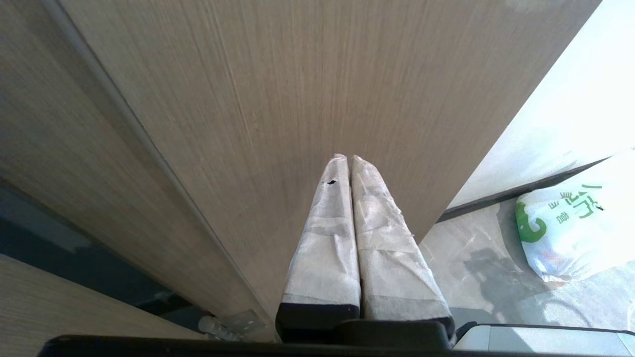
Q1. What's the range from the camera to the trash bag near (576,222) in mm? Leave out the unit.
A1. 675

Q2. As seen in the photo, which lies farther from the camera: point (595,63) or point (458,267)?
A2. point (458,267)

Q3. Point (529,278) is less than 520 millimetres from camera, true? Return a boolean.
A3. false

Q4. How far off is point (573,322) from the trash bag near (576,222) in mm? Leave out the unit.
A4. 239

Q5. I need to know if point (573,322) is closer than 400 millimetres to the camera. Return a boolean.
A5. false

